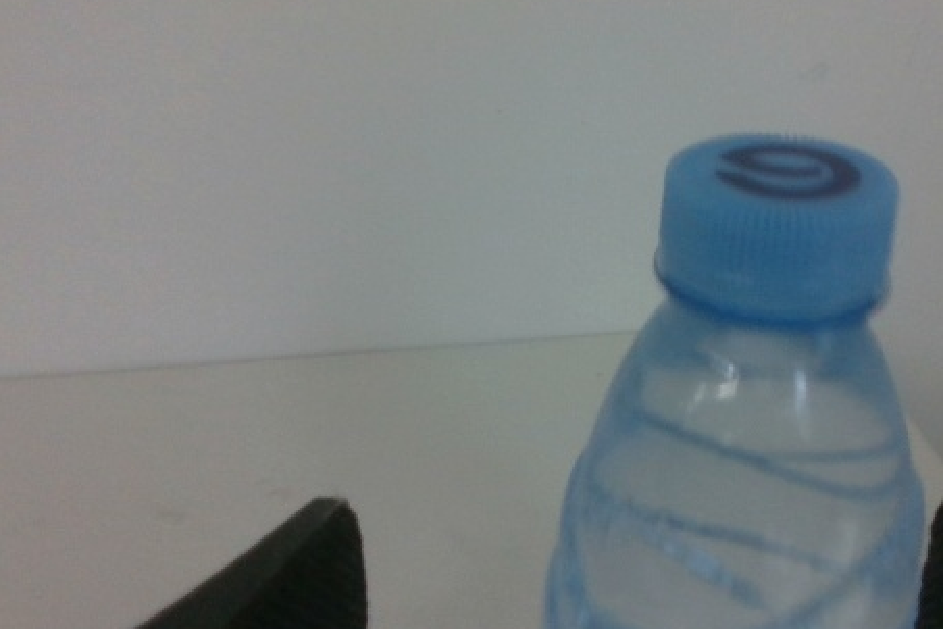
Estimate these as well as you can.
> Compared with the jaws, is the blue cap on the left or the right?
Right.
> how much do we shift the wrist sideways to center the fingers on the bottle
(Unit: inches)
Right: 2.3 inches.
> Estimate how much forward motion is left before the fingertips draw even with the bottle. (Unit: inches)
About 9.5 inches.
